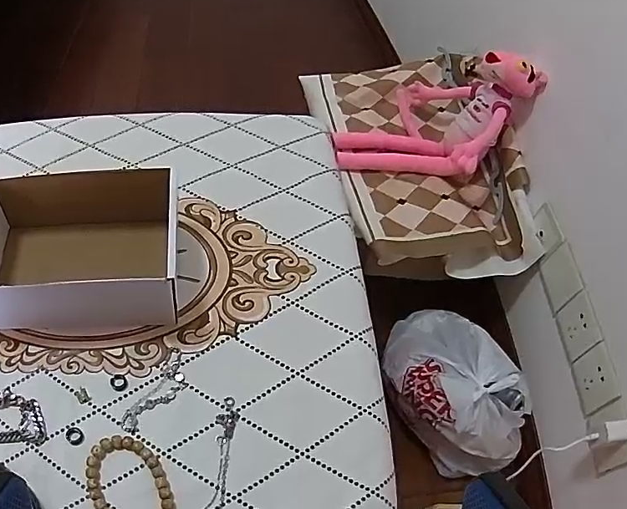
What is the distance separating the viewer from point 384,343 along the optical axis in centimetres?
94.0

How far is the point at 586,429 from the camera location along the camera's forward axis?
687 millimetres

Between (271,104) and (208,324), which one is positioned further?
(271,104)

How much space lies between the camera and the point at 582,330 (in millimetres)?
722

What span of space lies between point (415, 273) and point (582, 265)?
29.2 centimetres

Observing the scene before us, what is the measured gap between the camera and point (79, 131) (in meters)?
0.549

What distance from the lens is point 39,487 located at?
0.319 metres

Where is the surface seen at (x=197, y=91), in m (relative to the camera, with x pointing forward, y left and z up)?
(1.344, 0.304, 0.454)

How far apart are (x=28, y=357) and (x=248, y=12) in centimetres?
159.8

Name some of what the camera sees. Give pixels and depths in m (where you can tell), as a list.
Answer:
- empty white cardboard box [71, 292]: 0.360 m
- silver chain bracelet [6, 422]
- wooden bead bracelet [129, 489]
- pink plush toy [486, 111]: 0.859 m
- white plastic bag [456, 397]: 0.721 m
- patterned table [293, 347]: 0.431 m

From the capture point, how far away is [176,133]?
1.862 feet

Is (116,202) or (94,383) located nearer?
(94,383)

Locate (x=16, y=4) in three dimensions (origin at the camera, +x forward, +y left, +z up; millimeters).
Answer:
(1582, 1086, 1018)

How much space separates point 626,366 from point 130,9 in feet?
5.801

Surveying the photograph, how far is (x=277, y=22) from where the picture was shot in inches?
64.81

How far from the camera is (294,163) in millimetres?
566

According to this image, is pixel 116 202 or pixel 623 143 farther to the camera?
pixel 623 143

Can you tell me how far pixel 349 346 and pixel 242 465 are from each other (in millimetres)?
139
